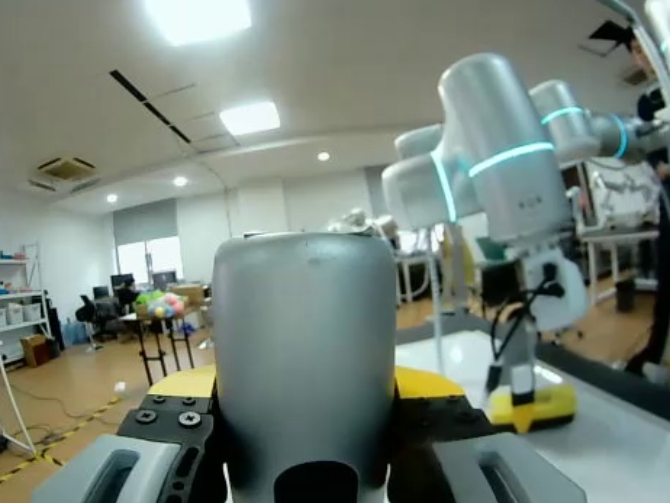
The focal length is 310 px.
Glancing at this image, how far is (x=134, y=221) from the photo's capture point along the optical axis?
186.64 inches

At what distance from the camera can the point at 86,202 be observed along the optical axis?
391.2 centimetres

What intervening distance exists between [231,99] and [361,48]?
4.463 ft

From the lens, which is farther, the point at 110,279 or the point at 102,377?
the point at 110,279

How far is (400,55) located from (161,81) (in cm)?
213.1

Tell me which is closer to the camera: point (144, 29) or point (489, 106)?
point (489, 106)

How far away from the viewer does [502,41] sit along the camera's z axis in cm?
203.9

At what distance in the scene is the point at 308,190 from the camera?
5.028 m

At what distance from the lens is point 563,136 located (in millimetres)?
507

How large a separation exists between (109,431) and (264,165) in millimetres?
4074

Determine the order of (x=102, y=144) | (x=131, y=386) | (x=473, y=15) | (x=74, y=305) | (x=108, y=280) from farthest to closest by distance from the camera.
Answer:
(x=108, y=280), (x=74, y=305), (x=102, y=144), (x=131, y=386), (x=473, y=15)

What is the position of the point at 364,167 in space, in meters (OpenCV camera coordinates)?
(0.522, -1.435, 5.121)

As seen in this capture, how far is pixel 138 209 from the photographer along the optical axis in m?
4.754

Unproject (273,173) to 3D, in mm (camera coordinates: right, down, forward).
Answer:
(-1013, -1296, 4905)

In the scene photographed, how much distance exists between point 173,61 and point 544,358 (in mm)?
2674

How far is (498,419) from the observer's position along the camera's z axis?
0.273 metres

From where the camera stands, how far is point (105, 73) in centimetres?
156.6

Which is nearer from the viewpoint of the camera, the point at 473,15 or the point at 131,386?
the point at 473,15

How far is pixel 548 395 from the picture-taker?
10.62 inches

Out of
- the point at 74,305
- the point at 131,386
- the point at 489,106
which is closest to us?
the point at 489,106

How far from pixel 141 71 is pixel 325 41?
1503 mm

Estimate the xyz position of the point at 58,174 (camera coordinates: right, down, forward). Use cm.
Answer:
(-374.4, -100.7, 282.2)

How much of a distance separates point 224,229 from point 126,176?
1873 millimetres
